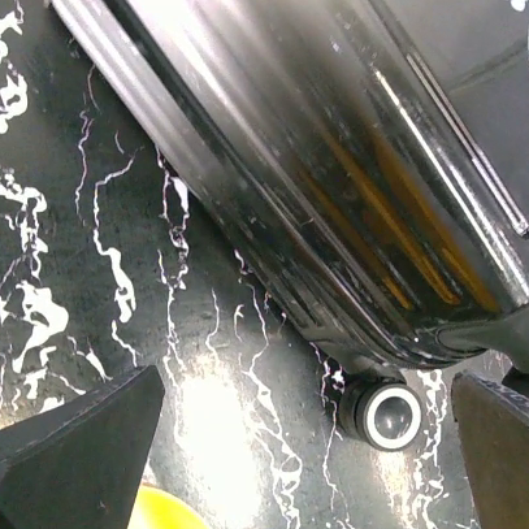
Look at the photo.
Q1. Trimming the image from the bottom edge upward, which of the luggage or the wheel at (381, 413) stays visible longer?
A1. The luggage.

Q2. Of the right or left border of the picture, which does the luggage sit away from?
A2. Left.

